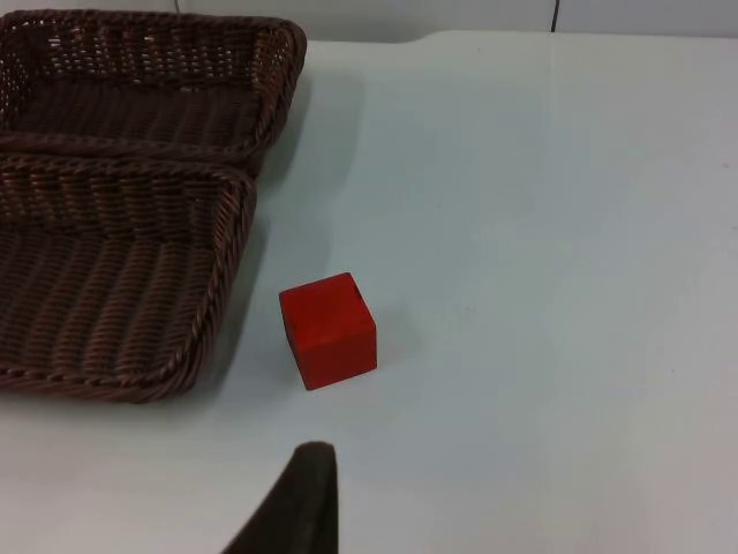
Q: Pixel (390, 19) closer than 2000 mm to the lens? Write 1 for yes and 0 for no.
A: 1
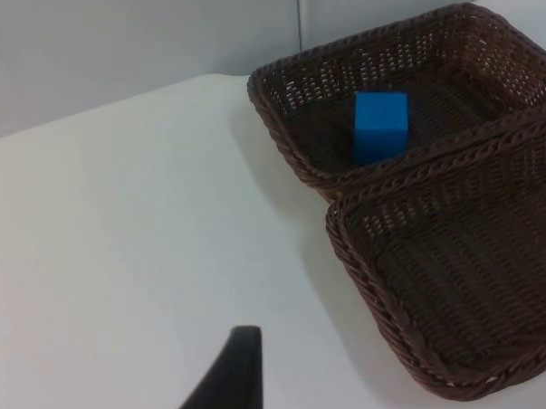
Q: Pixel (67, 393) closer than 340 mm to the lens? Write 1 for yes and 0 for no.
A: 0
